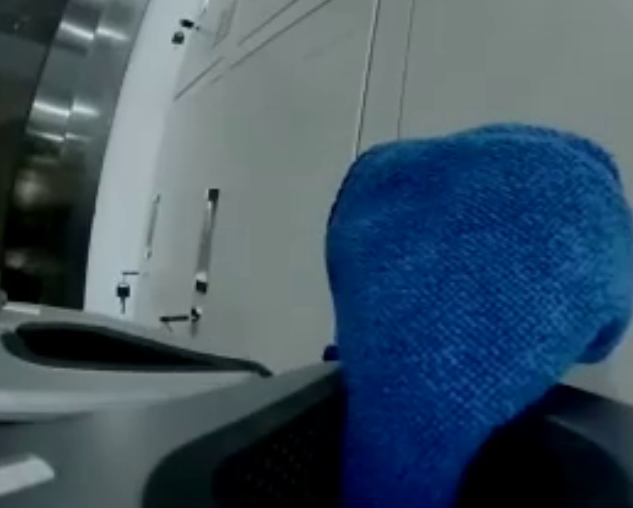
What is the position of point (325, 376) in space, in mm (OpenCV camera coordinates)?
(2, 32, 98)

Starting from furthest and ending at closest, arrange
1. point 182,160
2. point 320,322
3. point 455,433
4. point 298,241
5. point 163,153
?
point 163,153
point 182,160
point 298,241
point 320,322
point 455,433

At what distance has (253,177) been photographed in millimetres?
312

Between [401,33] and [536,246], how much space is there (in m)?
0.168

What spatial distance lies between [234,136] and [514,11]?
0.294m

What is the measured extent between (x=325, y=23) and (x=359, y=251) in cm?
23.3

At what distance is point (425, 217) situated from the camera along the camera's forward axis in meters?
0.083

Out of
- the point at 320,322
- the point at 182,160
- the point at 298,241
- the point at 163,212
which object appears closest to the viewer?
the point at 320,322

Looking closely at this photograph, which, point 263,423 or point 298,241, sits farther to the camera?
point 298,241

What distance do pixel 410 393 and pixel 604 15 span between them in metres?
0.143

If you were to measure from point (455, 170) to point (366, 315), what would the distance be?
0.129 ft

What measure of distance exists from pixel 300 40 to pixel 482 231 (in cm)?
27.1

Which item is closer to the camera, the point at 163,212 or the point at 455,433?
the point at 455,433

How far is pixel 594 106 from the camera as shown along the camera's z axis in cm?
9.7

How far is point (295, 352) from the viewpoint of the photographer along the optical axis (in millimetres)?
239

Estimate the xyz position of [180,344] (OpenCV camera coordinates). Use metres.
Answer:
(-0.052, 0.035, 0.144)

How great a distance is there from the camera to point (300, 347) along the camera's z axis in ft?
0.769

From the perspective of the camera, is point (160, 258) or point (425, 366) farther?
point (160, 258)

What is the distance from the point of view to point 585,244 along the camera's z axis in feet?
0.202

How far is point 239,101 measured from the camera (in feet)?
1.206

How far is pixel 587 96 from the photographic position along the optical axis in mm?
99

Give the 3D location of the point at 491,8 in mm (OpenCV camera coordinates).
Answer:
(76, -111, 132)

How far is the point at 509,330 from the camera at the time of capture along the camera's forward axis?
0.065 meters
